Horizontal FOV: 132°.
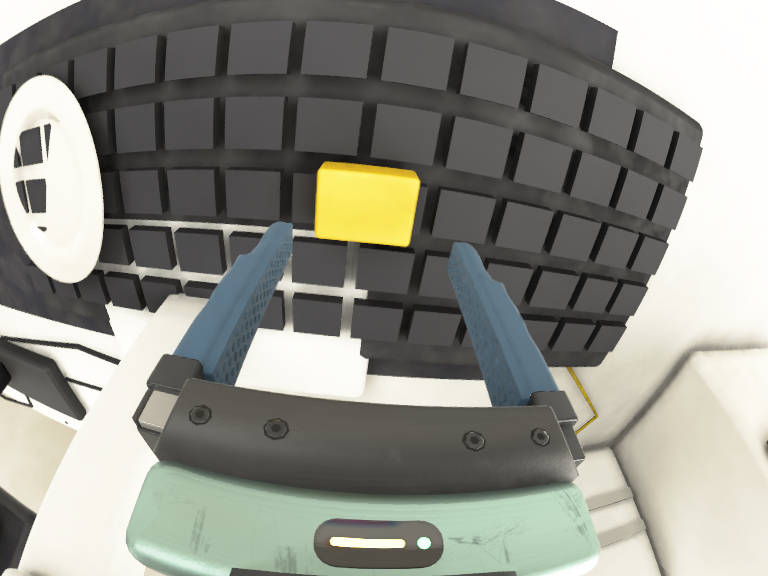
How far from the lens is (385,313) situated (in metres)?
0.267

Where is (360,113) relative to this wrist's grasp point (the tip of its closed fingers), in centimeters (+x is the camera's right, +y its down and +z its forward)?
(-0.8, -8.6, 1.8)

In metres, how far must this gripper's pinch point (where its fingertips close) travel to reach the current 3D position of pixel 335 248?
0.074

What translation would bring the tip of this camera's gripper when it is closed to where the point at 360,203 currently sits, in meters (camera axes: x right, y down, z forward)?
(-0.008, -0.029, 0.025)

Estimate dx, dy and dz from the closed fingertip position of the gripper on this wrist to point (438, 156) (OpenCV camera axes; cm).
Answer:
(4.2, -6.7, 4.3)

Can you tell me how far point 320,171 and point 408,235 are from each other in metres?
0.066

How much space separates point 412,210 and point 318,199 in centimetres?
5.6

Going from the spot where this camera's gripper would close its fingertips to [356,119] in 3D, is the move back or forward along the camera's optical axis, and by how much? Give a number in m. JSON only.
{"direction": "forward", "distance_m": 0.020}

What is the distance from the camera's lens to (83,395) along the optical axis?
1.327 feet

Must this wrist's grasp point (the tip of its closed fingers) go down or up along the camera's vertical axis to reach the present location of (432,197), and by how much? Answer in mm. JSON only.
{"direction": "up", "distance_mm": 42}

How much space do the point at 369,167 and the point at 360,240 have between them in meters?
0.046

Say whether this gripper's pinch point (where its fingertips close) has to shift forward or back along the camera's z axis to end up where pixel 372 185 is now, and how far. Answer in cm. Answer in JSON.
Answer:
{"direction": "forward", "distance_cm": 1.9}

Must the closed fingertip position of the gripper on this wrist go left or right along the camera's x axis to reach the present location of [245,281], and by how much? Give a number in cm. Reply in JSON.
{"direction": "left", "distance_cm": 4.2}

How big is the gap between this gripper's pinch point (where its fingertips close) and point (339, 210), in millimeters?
42

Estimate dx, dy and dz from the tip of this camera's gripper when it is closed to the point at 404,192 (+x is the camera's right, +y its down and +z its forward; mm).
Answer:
(18, -35, 22)

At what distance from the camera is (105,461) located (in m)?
0.120

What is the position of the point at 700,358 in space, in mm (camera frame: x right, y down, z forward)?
(496, 110, 347)

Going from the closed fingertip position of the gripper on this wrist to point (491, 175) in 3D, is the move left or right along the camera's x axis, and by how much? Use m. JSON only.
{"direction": "right", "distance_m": 0.078}

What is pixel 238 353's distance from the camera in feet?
0.305

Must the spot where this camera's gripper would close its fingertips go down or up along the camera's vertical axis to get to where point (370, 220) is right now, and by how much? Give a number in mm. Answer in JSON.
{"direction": "up", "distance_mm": 20}
